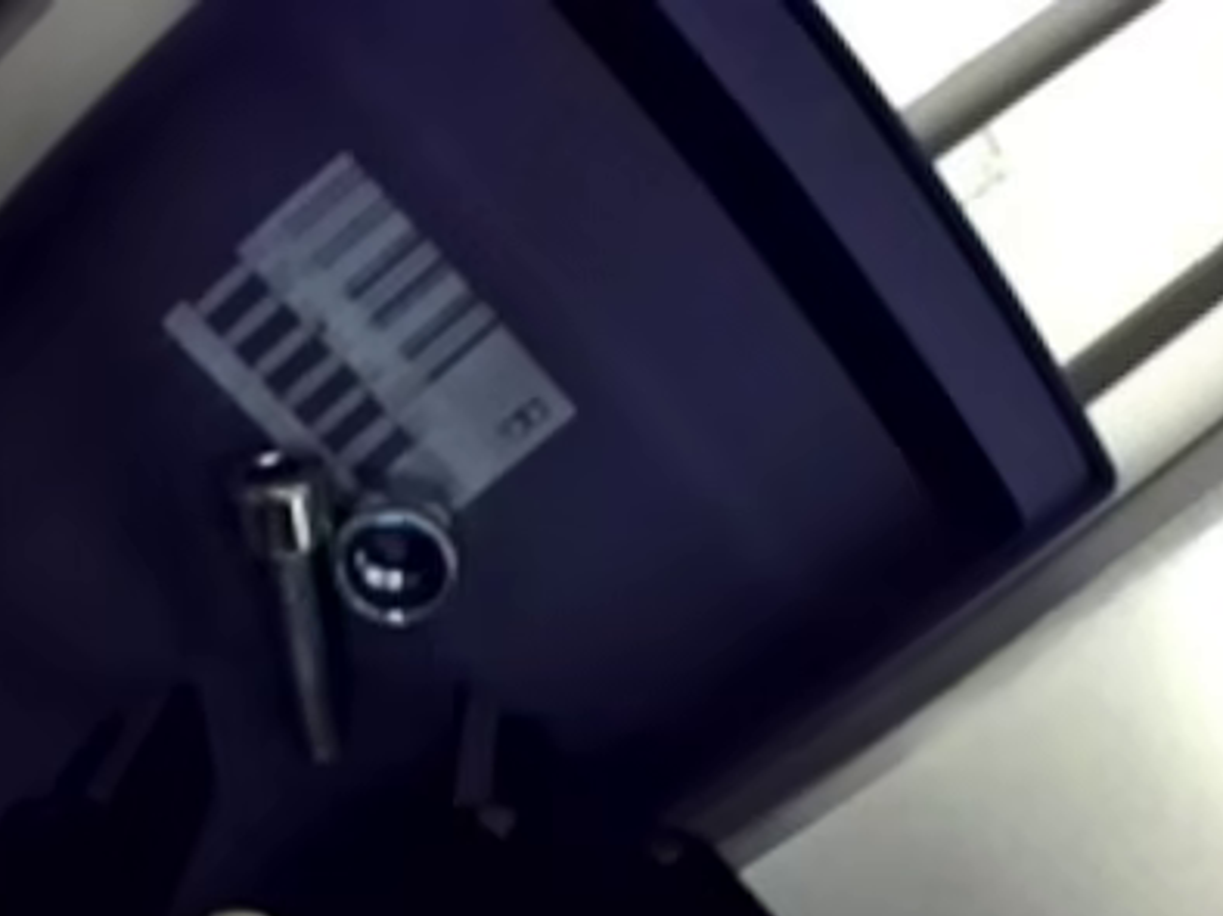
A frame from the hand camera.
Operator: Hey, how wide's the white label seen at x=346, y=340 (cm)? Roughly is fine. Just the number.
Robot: 4
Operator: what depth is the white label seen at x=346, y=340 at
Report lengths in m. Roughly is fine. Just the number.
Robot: 0.16
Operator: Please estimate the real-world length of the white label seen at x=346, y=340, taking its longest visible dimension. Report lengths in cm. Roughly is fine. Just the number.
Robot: 5
